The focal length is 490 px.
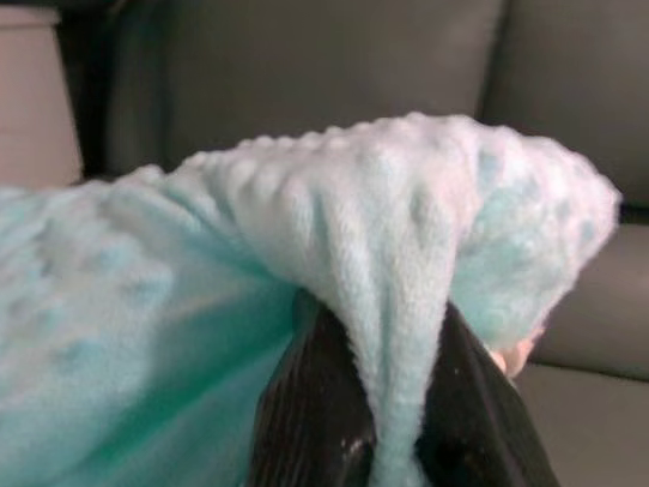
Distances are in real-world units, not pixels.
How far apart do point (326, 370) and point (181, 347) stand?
0.046m

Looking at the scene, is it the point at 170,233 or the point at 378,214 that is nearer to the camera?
the point at 378,214

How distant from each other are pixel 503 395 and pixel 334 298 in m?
0.026

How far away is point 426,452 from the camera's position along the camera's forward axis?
6.1 centimetres

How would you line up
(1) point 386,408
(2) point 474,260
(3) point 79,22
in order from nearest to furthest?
1. (1) point 386,408
2. (2) point 474,260
3. (3) point 79,22

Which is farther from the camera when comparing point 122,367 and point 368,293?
point 122,367

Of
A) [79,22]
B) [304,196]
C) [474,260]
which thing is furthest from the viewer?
[79,22]

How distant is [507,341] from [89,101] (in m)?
0.934

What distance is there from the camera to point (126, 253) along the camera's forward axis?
0.382 ft

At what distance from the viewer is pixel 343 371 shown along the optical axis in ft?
0.210

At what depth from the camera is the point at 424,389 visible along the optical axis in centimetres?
6.3

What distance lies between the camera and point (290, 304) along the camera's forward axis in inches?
3.79

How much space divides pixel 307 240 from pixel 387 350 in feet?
0.072

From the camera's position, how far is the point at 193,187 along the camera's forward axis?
4.72 inches

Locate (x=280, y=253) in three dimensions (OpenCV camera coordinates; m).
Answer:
(-0.008, 0.002, 0.086)

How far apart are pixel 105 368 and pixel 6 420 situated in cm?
1.8

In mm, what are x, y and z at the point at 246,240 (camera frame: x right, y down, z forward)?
(-16, -1, 100)

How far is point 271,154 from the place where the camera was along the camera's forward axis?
11.9cm

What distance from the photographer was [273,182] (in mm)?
98

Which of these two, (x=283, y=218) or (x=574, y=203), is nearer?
(x=283, y=218)

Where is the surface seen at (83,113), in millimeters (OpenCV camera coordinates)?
(-428, -231, 867)

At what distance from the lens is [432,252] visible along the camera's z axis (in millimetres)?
69

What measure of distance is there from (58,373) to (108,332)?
0.011 metres
